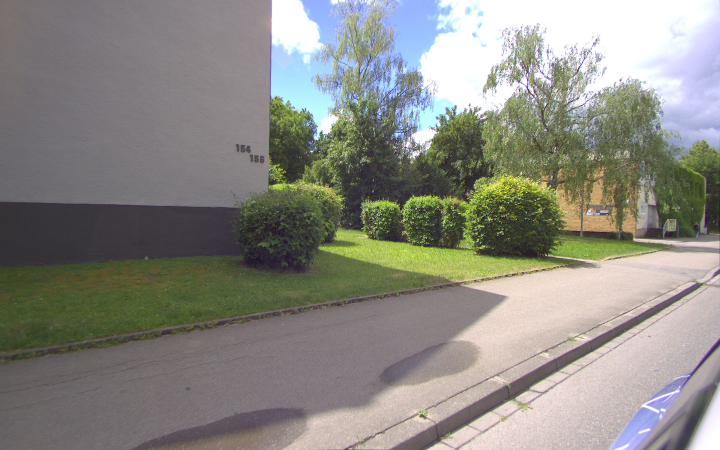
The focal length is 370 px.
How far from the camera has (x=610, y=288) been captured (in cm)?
771

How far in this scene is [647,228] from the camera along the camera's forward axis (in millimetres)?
35834

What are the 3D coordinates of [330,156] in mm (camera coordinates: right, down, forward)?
(-1722, -4355, 26411)

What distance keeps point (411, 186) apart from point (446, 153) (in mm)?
8855

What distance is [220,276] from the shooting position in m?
6.57

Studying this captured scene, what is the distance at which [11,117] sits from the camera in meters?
6.47

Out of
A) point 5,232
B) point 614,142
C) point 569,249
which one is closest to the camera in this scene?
point 5,232

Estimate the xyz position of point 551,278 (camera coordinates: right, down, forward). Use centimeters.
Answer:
(459, 130, 868)

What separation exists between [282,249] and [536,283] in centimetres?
539

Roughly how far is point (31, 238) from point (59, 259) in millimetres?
539

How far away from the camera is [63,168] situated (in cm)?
694

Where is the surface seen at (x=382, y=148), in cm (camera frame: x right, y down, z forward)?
(192, -489, 2617)

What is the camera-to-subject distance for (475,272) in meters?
8.60

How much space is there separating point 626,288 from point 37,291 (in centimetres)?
1032

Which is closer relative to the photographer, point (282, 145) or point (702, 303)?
point (702, 303)

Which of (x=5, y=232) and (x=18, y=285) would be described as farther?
(x=5, y=232)

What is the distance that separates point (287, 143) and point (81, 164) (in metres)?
32.1

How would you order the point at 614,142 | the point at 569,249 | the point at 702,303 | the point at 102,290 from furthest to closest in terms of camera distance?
the point at 614,142 > the point at 569,249 > the point at 702,303 > the point at 102,290

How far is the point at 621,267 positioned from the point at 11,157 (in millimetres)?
14795

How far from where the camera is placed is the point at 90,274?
6.07 meters

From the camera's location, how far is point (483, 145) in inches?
1142

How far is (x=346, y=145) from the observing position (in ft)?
86.6
